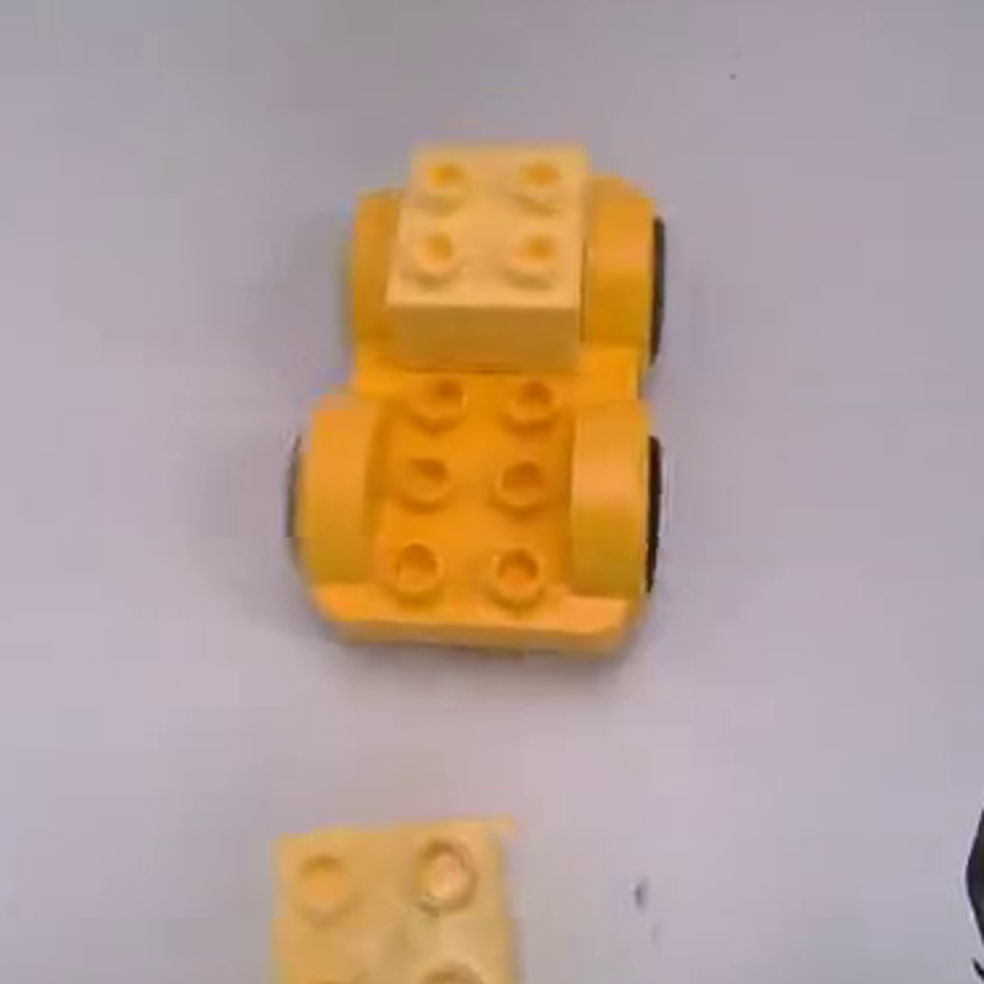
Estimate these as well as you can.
In 3D, how far are the fingertips from the yellow lego block at pixel (x=395, y=940)?
60 millimetres.
